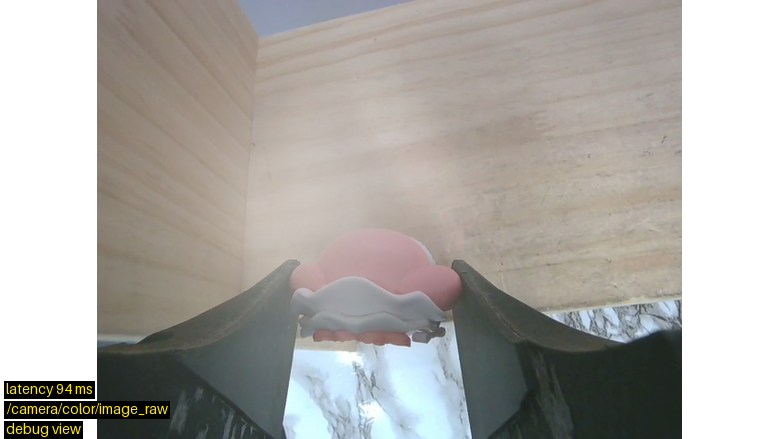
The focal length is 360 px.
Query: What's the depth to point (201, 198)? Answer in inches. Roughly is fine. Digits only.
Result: 6
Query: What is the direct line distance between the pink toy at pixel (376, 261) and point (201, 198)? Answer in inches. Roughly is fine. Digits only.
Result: 4
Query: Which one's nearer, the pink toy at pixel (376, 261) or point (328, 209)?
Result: pink toy at pixel (376, 261)
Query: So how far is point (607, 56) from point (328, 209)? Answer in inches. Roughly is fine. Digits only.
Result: 7
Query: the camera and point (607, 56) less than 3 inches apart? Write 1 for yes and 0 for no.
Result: 0
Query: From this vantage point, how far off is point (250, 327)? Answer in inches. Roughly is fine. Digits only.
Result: 4
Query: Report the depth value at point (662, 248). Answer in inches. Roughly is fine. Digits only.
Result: 6
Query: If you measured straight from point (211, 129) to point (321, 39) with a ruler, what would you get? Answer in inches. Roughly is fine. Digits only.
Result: 4
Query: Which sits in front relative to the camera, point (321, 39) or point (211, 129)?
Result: point (211, 129)
